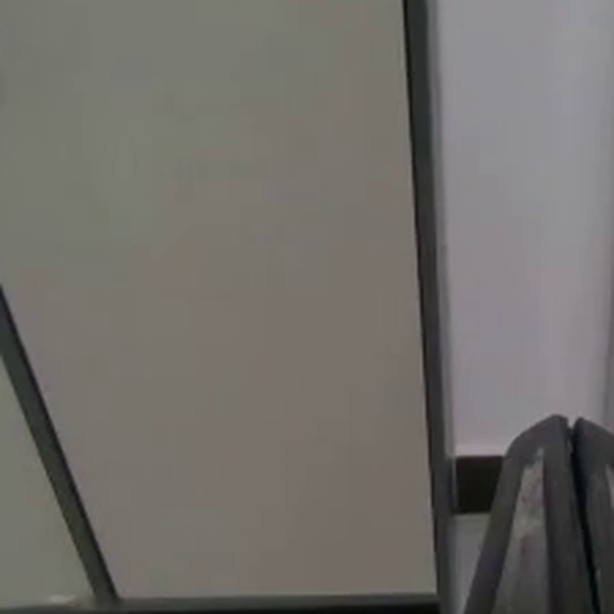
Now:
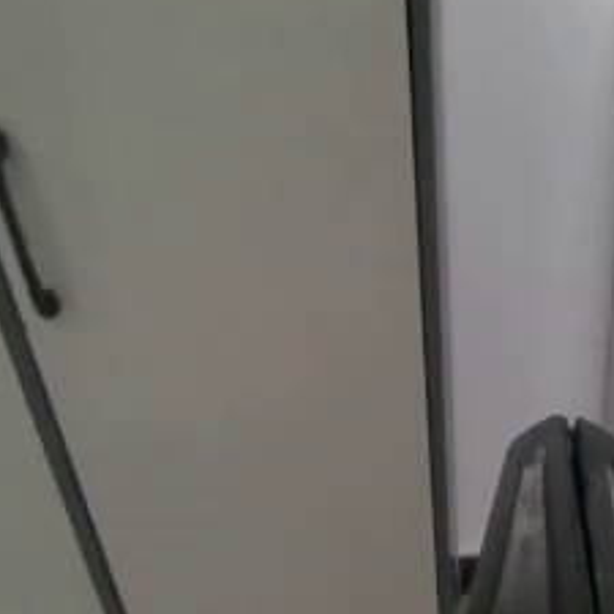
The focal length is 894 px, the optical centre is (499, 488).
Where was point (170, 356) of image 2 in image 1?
[109, 150]
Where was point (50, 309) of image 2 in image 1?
out of view
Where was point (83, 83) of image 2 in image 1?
out of view
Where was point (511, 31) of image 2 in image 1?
out of view
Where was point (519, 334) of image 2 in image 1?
[521, 196]
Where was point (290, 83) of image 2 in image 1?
out of view
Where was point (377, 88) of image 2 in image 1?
out of view
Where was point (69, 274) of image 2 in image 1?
out of view
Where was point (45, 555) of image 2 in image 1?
out of view
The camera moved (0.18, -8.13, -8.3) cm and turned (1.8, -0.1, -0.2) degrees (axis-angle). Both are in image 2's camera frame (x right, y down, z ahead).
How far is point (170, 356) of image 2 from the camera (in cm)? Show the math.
In image 1: (109, 150)
Lens distortion: small
Corrected for the turn = (109, 150) rotated by (-1.8, 0.1, 0.2) degrees = (116, 181)
Parallax in y = 181 - 356 = -175 px
Pixels from centre = 181 - 488 = -307 px
Depth = (focal length * move down - pixels from centre * move ahead) / parallax = (894 * (-8.13) - (-307) * (-8.3)) / (-175) = (-7268.22 - 2548.1) / (-175) = -9816.32 / (-175) = 56.1 cm
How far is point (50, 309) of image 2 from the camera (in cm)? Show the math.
In image 1: out of view, so can't triangulate
Depth by eye ≈ 52.6 cm
